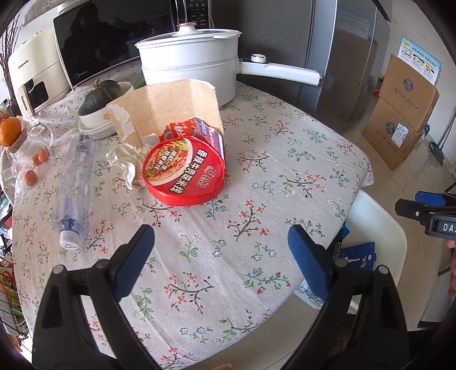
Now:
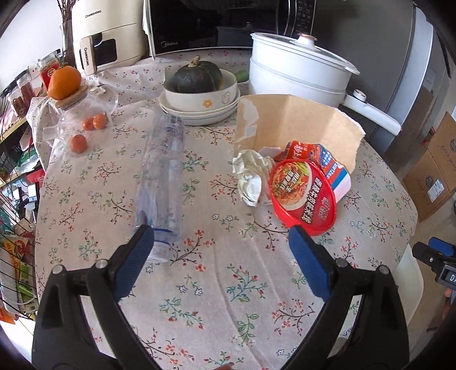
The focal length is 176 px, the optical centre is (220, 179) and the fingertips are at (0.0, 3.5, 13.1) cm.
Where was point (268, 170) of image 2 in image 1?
[144, 156]
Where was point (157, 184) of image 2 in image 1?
[72, 192]
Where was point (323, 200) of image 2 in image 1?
[206, 169]
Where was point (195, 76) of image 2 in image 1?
[95, 97]
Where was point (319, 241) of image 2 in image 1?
[209, 211]
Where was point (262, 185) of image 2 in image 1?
[136, 170]
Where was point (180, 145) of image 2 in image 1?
[86, 157]
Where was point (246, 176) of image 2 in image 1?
[119, 165]
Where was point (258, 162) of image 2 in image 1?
[131, 151]
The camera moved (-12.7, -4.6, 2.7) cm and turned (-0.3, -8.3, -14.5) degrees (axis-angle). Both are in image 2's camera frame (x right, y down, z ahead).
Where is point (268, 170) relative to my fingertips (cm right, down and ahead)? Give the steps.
Match in image 1: (144, 156)
Lens distortion: too large to triangulate
Depth ≈ 22.1 cm
Right of the camera ≈ 6.3 cm
Down from the camera ≈ -1.1 cm
Offset = (right, down, depth) − fingertips = (6.3, -1.1, 22.1) − (0.0, 3.5, 13.1) = (6.3, -4.6, 9.0) cm
If I closed now, would that point be between the fingertips? no
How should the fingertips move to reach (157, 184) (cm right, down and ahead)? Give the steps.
Match in image 1: (72, 192)
Lens distortion: too large to triangulate
Depth ≈ 19.2 cm
Right of the camera ≈ -7.3 cm
Down from the camera ≈ 0.6 cm
Offset = (right, down, depth) − fingertips = (-7.3, 0.6, 19.2) − (0.0, 3.5, 13.1) = (-7.3, -2.9, 6.1) cm
If I closed now, would that point be between the fingertips? no
